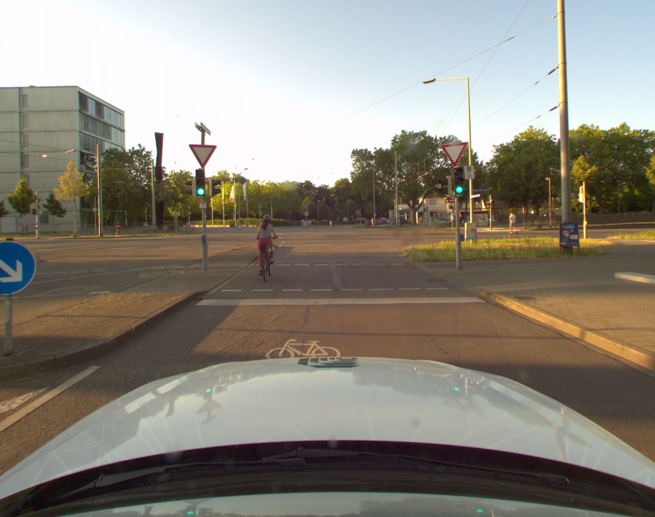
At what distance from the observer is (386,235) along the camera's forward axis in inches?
1146

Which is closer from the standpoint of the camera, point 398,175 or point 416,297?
point 416,297

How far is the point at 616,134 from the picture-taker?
62542 millimetres

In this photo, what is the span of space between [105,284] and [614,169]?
67396 mm

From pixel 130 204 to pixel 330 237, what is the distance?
45.1m

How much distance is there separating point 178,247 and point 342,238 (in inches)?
446

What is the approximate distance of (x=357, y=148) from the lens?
63836 mm

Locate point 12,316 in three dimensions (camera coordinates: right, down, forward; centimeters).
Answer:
(-559, 101, 655)

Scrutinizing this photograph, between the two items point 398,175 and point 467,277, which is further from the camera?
point 398,175

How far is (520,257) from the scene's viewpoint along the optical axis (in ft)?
44.7

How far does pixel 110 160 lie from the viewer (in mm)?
68339

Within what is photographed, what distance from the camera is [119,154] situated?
69.5m

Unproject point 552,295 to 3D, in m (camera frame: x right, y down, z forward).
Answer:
(4.13, 0.65, 6.89)

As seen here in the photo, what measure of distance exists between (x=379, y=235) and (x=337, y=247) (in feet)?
31.7

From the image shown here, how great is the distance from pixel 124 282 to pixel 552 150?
67.0 meters

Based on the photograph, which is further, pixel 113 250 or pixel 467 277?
pixel 113 250

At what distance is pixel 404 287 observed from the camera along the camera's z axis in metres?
8.63

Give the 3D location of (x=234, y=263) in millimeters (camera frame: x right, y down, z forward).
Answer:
(-3376, 141, 13278)

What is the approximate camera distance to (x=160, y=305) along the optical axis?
637cm

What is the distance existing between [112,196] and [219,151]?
56.0 m

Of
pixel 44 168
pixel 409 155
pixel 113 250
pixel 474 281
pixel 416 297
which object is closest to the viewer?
pixel 416 297

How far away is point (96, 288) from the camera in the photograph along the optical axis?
9099 mm

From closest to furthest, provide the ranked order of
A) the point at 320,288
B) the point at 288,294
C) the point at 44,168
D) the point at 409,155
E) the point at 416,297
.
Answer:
the point at 416,297 → the point at 288,294 → the point at 320,288 → the point at 409,155 → the point at 44,168
